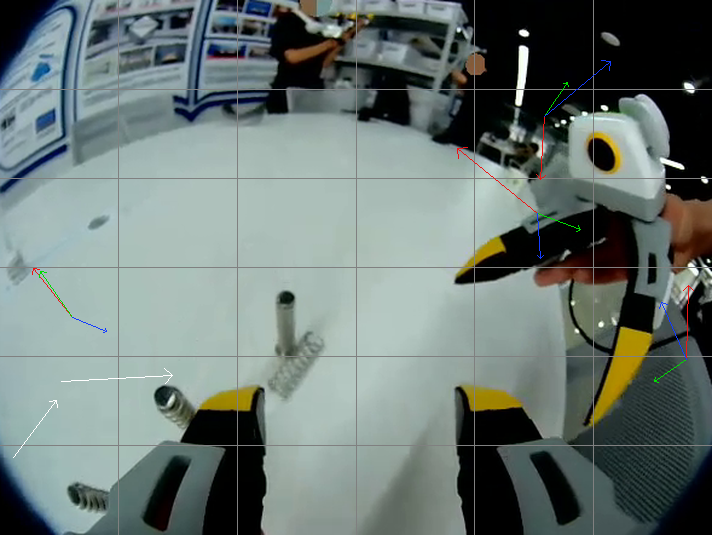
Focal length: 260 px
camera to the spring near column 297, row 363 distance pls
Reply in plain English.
From the viewpoint of this photo, the spring near column 297, row 363 is 16.9cm away.

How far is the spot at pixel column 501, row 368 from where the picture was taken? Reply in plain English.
The z-distance from the camera to the spot at pixel column 501, row 368 is 19.4cm.

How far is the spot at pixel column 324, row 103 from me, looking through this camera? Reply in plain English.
The depth at the spot at pixel column 324, row 103 is 124.3cm.

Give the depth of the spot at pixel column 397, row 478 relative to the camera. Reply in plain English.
The spot at pixel column 397, row 478 sits 11.6cm from the camera.

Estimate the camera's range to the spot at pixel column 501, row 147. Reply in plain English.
From the viewpoint of this photo, the spot at pixel column 501, row 147 is 413.6cm away.

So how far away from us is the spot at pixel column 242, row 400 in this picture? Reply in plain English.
In camera coordinates, the spot at pixel column 242, row 400 has a depth of 8.5cm.

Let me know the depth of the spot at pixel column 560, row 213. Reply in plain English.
The z-distance from the camera to the spot at pixel column 560, row 213 is 14.5cm.

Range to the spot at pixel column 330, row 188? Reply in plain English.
The estimated depth of the spot at pixel column 330, row 188 from the camera is 40.8cm.

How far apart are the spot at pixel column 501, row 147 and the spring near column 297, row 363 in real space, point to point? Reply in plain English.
The spot at pixel column 501, row 147 and the spring near column 297, row 363 are 552.7cm apart.

